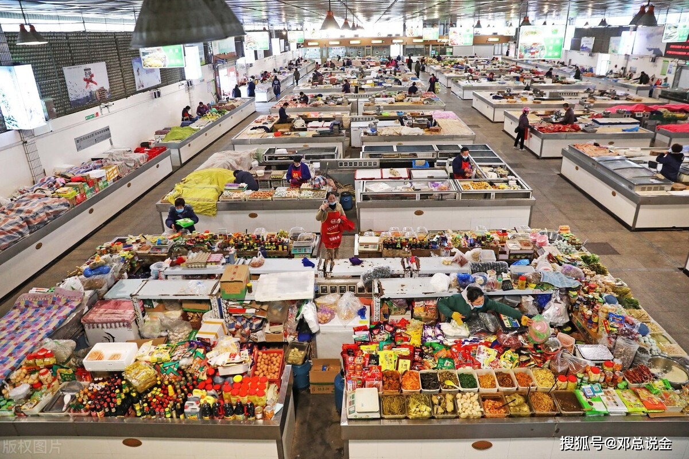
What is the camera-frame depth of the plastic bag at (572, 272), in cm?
655.9
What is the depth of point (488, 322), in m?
5.87
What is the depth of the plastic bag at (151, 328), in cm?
632.8
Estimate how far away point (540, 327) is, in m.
5.52
